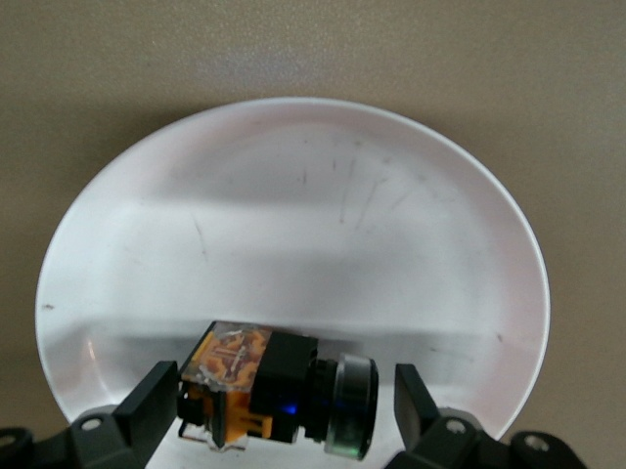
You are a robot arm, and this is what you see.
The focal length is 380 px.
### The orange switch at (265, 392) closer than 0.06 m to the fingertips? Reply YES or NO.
YES.

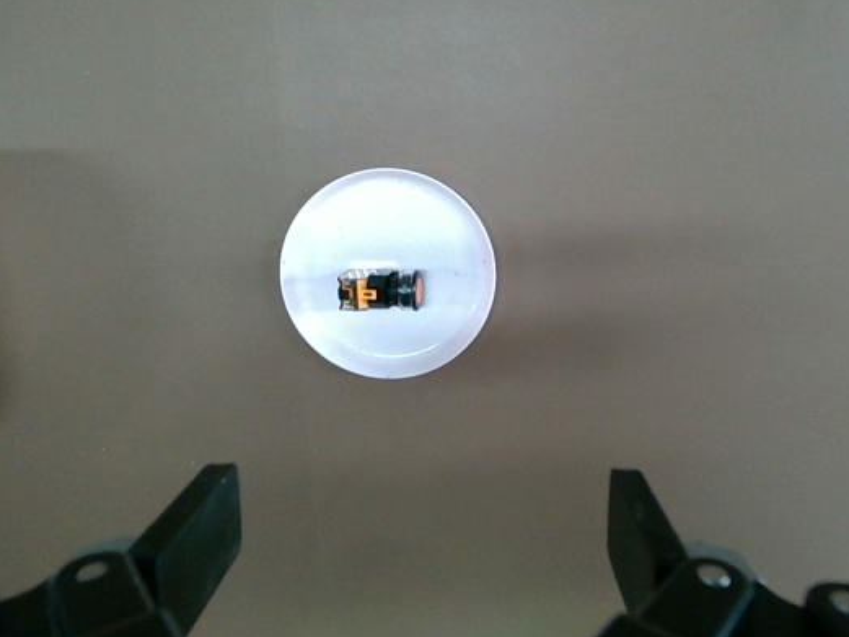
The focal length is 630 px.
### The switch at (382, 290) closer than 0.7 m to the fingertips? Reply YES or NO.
YES.

